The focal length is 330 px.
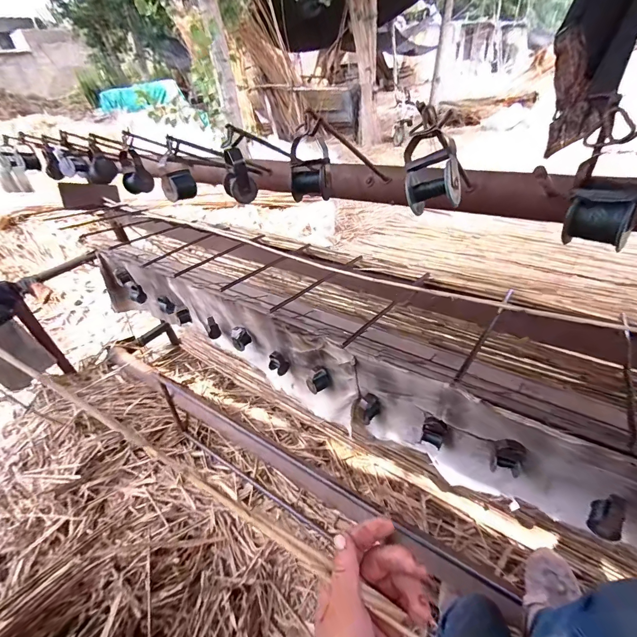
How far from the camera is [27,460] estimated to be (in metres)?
1.246

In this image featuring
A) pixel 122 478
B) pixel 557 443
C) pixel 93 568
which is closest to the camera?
pixel 557 443

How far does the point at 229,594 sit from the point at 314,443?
54.6cm

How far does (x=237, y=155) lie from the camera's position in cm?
49.8

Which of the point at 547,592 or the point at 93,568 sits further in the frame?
the point at 93,568

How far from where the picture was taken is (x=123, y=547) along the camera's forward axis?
100.7cm

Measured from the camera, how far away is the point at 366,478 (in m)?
1.211

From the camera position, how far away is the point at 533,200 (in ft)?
1.767

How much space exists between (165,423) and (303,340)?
89.5cm

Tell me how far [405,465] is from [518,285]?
1545 millimetres

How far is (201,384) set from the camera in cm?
157.9

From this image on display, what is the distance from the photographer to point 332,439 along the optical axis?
4.428 feet

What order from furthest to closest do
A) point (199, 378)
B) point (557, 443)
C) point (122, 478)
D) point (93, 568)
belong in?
1. point (199, 378)
2. point (122, 478)
3. point (93, 568)
4. point (557, 443)

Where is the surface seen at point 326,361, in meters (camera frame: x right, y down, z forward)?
(0.020, 0.111, 0.867)

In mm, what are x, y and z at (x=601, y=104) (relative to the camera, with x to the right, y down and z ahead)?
(1481, -1116, 1741)

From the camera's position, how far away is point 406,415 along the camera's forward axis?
0.815 meters

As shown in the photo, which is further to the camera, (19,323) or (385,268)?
(19,323)

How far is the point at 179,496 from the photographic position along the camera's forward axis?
3.962ft

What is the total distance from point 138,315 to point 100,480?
1430 mm

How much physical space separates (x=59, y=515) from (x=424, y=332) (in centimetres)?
131.4

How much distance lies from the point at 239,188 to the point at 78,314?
7.641 ft

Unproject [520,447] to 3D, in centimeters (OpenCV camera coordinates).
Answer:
(39.4, 25.1, 65.0)

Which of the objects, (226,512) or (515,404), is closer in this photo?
(515,404)
